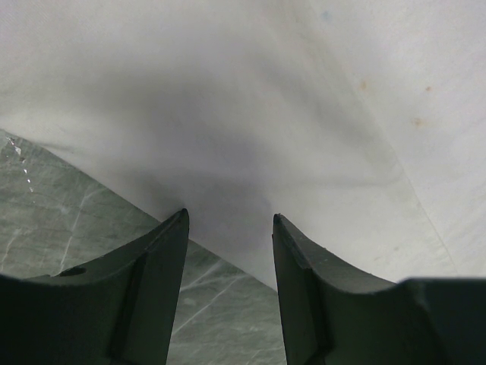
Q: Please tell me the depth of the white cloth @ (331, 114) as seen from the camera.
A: Roughly 6.2 inches
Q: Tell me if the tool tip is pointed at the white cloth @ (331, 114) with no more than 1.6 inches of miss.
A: No
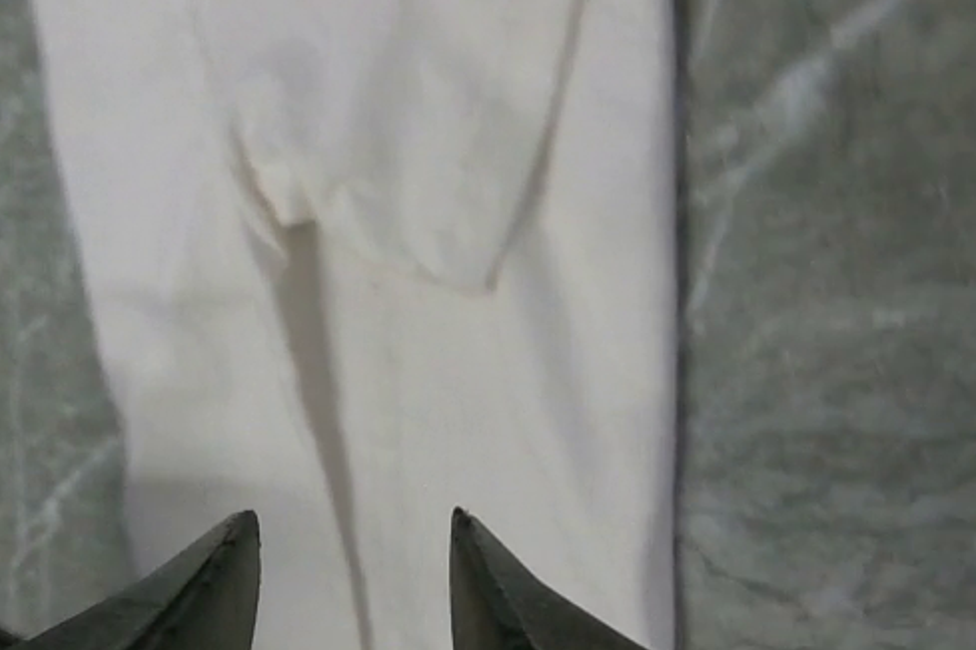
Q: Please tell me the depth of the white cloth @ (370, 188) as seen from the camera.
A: Roughly 10.4 inches
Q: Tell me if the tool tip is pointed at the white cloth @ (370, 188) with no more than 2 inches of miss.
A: Yes
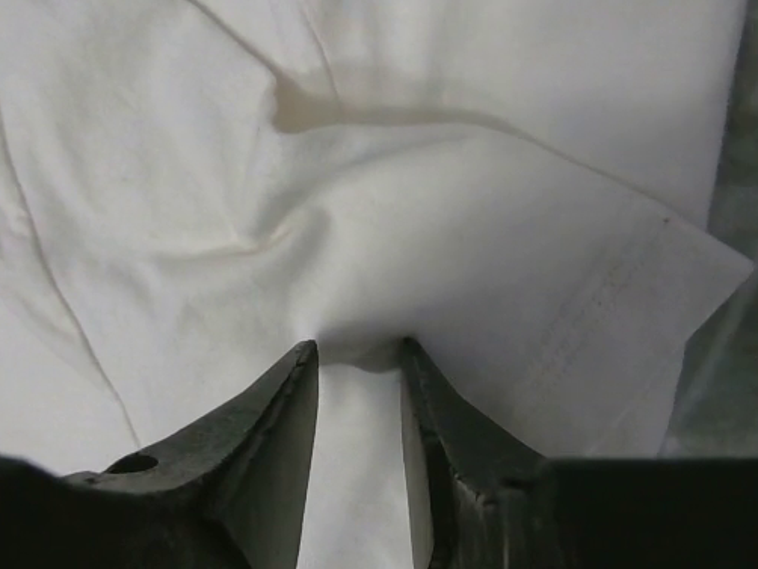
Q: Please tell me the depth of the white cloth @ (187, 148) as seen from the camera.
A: Roughly 5.8 inches
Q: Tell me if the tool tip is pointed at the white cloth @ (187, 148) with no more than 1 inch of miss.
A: No
